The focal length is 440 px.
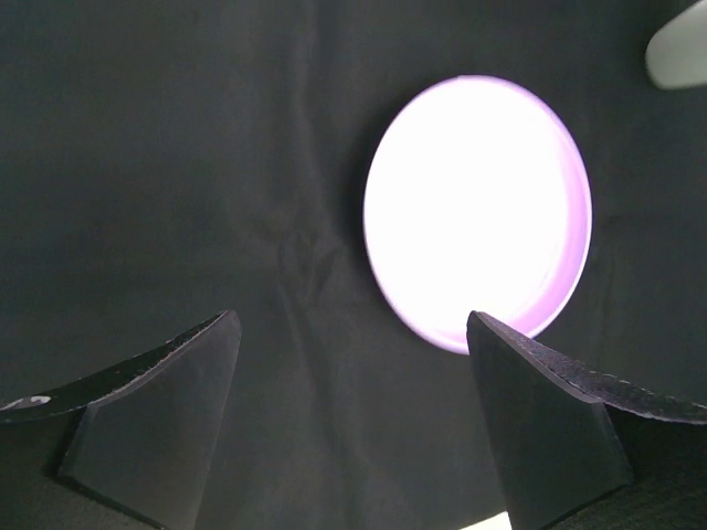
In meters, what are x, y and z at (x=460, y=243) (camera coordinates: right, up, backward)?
(0.080, 0.022, -0.330)

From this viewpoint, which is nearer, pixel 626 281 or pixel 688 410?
pixel 688 410

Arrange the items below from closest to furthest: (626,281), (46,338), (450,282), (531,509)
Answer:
(531,509)
(46,338)
(450,282)
(626,281)

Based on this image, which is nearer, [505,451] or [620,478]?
[620,478]

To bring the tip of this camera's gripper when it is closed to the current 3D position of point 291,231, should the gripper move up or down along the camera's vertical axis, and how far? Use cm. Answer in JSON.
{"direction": "up", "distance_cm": 4.4}

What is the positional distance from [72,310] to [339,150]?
19.3 cm

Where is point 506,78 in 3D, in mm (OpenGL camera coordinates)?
(122, 156, -348)

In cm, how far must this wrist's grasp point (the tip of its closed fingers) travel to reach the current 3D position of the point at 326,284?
15.1

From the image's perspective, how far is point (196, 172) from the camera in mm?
268

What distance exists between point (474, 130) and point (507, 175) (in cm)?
4.5

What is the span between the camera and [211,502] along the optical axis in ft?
0.908

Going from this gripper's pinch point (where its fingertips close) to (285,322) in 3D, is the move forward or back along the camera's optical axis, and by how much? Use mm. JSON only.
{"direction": "forward", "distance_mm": 140}

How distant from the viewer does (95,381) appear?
0.088 meters

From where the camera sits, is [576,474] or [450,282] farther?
[450,282]

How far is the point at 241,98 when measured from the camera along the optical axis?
0.908ft

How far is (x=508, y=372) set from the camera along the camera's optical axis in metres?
0.110

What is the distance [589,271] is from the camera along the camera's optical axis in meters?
0.385

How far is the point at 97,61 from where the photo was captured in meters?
0.249

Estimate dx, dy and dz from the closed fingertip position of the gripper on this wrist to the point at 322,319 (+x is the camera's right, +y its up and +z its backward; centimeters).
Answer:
(-2.1, -1.6, -15.0)

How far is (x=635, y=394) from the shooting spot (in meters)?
0.078

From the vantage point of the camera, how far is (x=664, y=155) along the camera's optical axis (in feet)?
1.364

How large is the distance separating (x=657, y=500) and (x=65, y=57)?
0.316 metres

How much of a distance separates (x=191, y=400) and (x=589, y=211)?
346 mm

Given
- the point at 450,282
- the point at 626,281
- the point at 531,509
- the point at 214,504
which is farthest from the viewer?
the point at 626,281

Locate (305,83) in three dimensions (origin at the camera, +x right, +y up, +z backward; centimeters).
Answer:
(-3.4, 12.7, -29.1)

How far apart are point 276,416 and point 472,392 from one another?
156 millimetres

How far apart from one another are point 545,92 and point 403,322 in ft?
0.753
